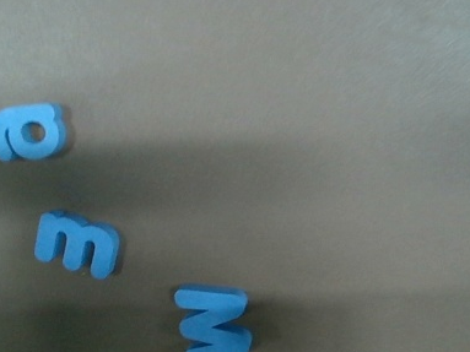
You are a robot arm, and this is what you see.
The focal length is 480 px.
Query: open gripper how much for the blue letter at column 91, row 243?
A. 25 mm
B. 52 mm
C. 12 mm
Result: A.
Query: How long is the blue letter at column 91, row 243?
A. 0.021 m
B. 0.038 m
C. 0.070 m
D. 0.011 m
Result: B.
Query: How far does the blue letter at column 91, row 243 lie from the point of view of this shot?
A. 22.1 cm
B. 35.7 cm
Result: A.
